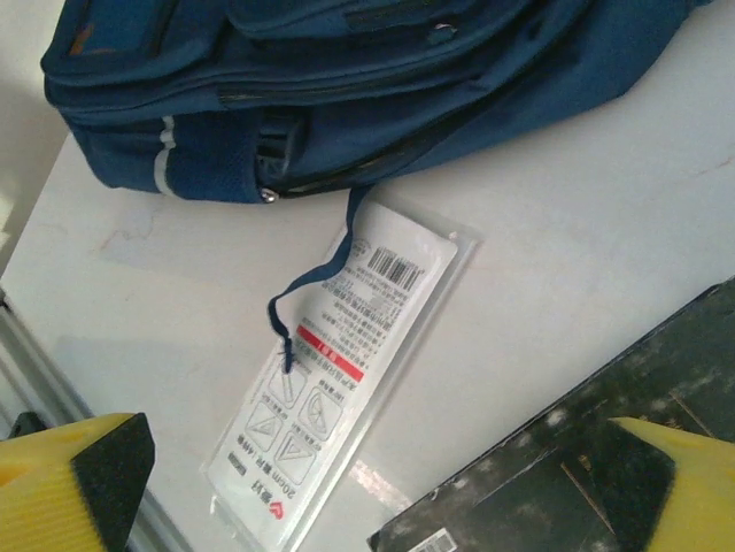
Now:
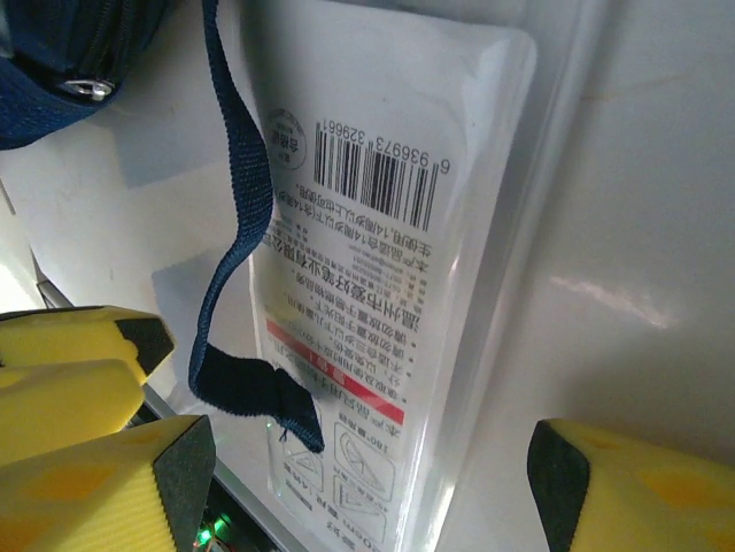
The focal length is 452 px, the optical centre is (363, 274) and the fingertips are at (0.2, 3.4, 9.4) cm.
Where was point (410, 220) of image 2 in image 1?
[403, 287]
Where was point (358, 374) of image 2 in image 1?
[347, 353]
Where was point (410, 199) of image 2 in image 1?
[405, 280]
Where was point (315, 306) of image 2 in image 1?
[338, 318]
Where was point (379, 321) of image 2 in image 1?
[371, 326]
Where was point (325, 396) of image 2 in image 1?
[316, 370]
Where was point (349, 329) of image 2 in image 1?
[353, 330]
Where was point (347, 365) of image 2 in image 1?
[342, 349]
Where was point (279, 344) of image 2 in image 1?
[299, 340]
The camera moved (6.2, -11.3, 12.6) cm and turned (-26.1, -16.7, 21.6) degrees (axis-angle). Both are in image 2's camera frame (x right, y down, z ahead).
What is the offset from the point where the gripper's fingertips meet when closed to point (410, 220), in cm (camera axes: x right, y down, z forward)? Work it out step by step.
Same point in image 1: (403, 287)
Lens distortion: small
Corrected for the turn = (403, 287) rotated by (26.1, 16.7, -21.6) degrees = (513, 16)
Parallax in y = 16 - 220 = -204 px
Pixels from centre = 16 - 274 = -258 px
Depth = (focal length * move down - pixels from centre * move ahead) / parallax = (452 * (-11.3) - (-258) * 12.6) / (-204) = (-5107.6 - (-3250.8)) / (-204) = -1856.8 / (-204) = 9.1 cm
Right of the camera = (x - centre x) * depth / focal length = (410 - 363) * 9.1 / 452 = 0.9 cm
Down from the camera = (y - centre y) * depth / focal length = (220 - 274) * 9.1 / 452 = -1.1 cm
From the fingertips = (right, down, depth) - fingertips = (0.9, -1.1, 9.1) - (0.2, 3.4, 9.4) = (0.7, -4.5, -0.3) cm
Between the fingers? no
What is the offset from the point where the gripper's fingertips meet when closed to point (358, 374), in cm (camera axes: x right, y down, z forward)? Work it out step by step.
Same point in image 1: (347, 353)
Lens distortion: small
Corrected for the turn = (347, 353) rotated by (26.1, 16.7, -21.6) degrees = (474, 119)
Parallax in y = 119 - 374 = -255 px
Pixels from centre = 119 - 274 = -155 px
Depth = (focal length * move down - pixels from centre * move ahead) / parallax = (452 * (-11.3) - (-155) * 12.6) / (-255) = (-5107.6 - (-1953)) / (-255) = -3154.6 / (-255) = 12.4 cm
Right of the camera = (x - centre x) * depth / focal length = (358 - 363) * 12.4 / 452 = -0.1 cm
Down from the camera = (y - centre y) * depth / focal length = (374 - 274) * 12.4 / 452 = 2.7 cm
From the fingertips = (right, down, depth) - fingertips = (-0.1, 2.7, 12.4) - (0.2, 3.4, 9.4) = (-0.3, -0.7, 3.0) cm
Between the fingers? no
